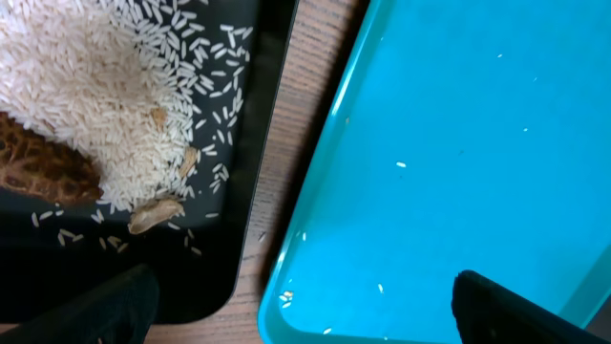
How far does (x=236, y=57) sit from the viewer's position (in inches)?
5.73

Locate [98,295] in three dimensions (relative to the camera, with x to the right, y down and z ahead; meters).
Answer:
(-0.048, 0.028, 0.071)

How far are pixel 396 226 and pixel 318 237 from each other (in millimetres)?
53

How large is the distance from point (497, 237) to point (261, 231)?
0.176 m

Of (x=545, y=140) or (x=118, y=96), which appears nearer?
(x=118, y=96)

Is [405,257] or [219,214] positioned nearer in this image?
[219,214]

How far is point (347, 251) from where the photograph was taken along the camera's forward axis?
204 millimetres

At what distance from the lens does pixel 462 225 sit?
21.8 centimetres

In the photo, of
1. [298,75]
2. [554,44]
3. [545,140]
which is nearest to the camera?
[298,75]

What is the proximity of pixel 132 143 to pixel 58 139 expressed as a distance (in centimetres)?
2.8

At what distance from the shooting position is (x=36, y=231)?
15.5cm

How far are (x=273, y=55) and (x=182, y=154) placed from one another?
0.224 feet

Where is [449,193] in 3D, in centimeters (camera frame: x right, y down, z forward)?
(9.5, 1.4, 20.5)

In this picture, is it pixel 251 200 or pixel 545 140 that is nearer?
pixel 251 200

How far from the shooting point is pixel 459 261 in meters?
0.230

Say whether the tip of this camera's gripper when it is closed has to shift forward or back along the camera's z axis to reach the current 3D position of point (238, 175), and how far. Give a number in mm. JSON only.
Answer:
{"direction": "forward", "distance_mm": 64}

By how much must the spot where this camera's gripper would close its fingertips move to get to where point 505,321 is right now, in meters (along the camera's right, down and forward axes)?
(0.047, 0.001, -0.024)

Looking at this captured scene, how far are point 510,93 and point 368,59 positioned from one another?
0.097 m

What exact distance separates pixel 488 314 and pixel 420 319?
7.52 inches

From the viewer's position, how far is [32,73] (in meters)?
0.125

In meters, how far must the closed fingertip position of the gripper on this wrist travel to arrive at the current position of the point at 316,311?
0.138

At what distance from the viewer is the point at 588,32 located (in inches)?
7.26

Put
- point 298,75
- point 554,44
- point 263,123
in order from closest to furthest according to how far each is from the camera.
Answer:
point 263,123
point 298,75
point 554,44

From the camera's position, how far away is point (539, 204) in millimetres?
228

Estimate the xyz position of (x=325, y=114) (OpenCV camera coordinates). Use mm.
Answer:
(10, -32, 170)

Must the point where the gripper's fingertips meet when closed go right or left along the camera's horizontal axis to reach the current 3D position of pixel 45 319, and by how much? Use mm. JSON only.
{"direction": "left", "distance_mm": 51}

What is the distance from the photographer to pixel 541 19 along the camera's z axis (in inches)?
6.88
